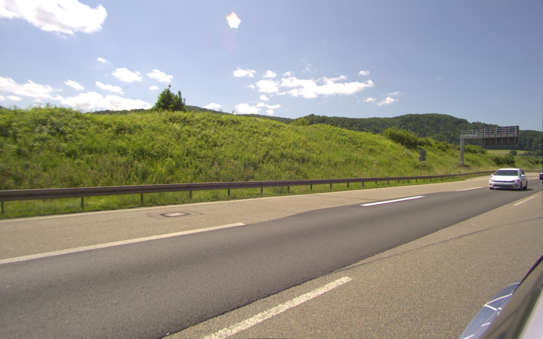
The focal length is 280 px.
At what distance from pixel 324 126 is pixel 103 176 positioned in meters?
30.5

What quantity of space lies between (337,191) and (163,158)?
34.3ft

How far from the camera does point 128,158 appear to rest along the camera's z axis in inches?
569

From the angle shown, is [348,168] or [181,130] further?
[348,168]

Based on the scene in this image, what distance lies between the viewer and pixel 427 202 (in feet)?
39.2

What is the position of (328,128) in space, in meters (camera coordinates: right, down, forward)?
(8.07, -4.77, 37.38)

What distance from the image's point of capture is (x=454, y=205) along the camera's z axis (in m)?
11.1

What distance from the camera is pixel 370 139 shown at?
134 ft

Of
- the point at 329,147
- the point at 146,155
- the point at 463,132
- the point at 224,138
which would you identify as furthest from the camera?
the point at 463,132

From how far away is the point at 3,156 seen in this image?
1157cm

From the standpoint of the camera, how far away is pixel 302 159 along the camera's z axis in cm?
2370

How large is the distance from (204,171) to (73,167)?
6.29 m

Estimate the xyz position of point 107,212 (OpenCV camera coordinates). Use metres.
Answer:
(-5.16, 1.44, 9.04)

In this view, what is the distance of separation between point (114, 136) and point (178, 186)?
683cm

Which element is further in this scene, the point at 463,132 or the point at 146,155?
the point at 463,132

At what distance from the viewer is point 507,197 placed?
14.0 meters

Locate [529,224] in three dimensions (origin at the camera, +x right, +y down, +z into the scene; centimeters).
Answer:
(680, 146, 731)

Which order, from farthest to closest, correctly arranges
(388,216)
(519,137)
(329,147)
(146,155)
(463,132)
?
(463,132), (519,137), (329,147), (146,155), (388,216)

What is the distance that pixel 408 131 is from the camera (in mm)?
53840

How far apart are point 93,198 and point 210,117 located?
13.6m

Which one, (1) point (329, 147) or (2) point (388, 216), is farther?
(1) point (329, 147)

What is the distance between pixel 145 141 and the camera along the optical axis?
15870 mm

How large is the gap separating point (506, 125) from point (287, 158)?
52.2 meters
